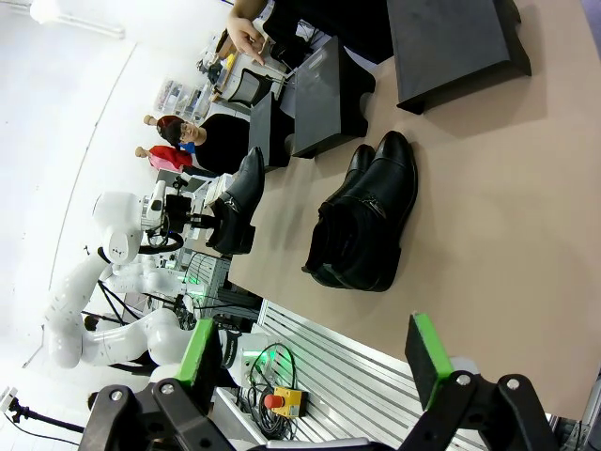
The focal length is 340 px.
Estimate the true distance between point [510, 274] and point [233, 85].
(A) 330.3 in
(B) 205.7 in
B
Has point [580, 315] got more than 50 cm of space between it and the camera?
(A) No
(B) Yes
A
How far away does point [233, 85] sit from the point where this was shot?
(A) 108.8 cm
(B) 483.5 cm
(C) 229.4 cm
B
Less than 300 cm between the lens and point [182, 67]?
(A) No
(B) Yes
A
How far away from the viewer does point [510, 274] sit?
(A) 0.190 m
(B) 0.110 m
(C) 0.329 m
C
